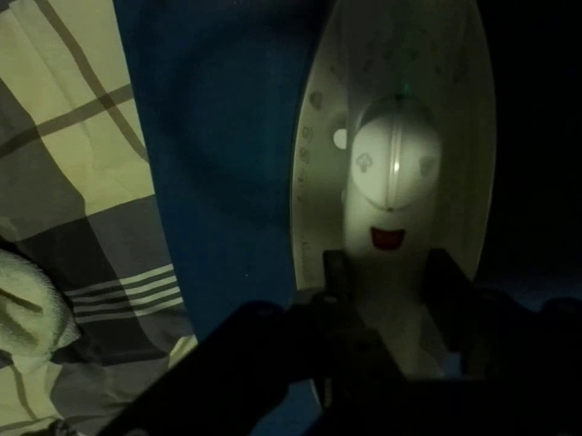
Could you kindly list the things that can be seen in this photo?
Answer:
I can see a pale iron-like appliance, a blue surface, a checked cloth, a pale fluffy item and dark gripper fingers.
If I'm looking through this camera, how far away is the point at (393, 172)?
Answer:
Approximately 14.1 centimetres.
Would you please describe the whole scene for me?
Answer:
In a dimly lit scene, a pale, iron-like appliance with a rounded pair of buttons and a small red part lies on or beside a blue surface. A checked cloth in cream, grey and black is on the left, with a pale, fluffy item at the edge. The dark fingers of a gripper reach in from the bottom.
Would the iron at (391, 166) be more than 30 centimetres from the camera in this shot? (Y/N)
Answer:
N.
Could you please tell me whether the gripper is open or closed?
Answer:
The gripper looks open, with a gap between its two dark fingers.
